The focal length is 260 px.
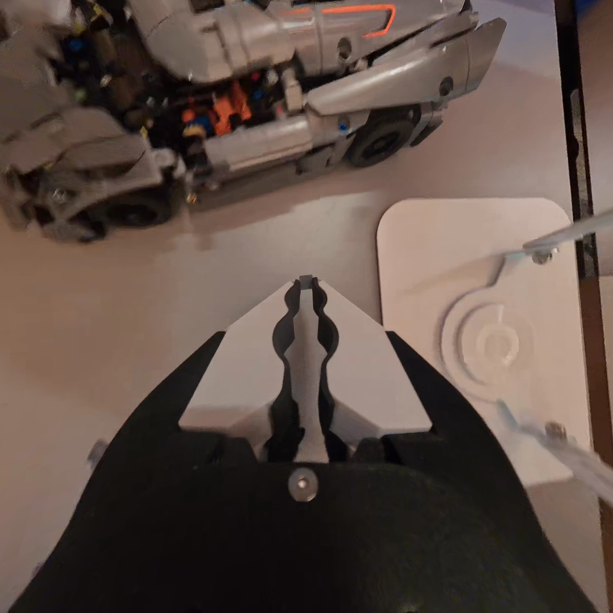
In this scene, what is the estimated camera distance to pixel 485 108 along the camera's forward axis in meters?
0.21

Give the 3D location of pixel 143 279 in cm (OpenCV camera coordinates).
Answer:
(-10.9, -1.8, 17.1)

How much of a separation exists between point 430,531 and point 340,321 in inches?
2.57

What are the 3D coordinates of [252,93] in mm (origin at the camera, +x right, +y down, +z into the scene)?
(-30, -117, 141)

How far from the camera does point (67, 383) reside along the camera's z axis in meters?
0.16

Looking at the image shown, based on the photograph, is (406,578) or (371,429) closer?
(406,578)

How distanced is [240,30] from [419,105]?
11.1cm

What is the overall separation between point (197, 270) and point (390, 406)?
154mm

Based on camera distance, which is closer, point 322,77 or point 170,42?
point 170,42

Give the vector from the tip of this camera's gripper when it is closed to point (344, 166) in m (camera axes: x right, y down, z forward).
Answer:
(0.028, -0.090, 0.040)

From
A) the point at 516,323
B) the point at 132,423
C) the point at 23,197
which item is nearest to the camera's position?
the point at 132,423

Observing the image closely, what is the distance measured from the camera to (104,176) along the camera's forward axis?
0.409 feet

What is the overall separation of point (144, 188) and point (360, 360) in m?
0.14

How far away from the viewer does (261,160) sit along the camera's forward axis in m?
0.14

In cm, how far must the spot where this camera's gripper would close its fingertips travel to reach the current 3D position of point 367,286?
6.0

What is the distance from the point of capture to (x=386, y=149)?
0.593ft

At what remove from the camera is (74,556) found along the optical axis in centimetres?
4.3

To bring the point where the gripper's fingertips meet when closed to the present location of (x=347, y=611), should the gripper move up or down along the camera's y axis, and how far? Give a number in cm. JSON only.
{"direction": "down", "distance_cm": 5.8}

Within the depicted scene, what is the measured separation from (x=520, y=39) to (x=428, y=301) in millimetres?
235

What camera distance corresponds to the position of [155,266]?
0.17 meters

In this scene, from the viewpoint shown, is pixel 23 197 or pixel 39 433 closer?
pixel 23 197

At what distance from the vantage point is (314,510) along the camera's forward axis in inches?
1.81

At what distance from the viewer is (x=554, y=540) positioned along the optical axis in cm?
20.7

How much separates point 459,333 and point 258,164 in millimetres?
178

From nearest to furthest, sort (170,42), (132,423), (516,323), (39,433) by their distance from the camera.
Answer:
(132,423) < (170,42) < (39,433) < (516,323)

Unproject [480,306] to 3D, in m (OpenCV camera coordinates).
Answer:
(0.130, 0.000, 0.192)

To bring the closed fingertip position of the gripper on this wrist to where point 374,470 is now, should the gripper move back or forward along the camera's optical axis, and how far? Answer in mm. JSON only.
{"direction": "back", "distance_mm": 101}
